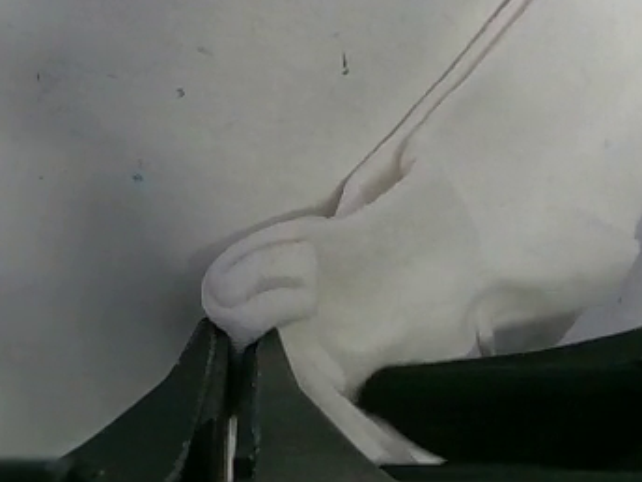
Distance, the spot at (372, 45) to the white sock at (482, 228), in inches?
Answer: It comes to 2.5 in.
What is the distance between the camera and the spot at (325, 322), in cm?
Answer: It's about 16.8 cm away.
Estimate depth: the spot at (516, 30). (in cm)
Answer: Approximately 16.9 cm.
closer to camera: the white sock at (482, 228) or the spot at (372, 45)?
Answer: The spot at (372, 45) is closer to the camera.
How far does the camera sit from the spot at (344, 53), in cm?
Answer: About 14.6 cm.
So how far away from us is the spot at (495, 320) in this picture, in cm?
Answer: Approximately 19.8 cm.
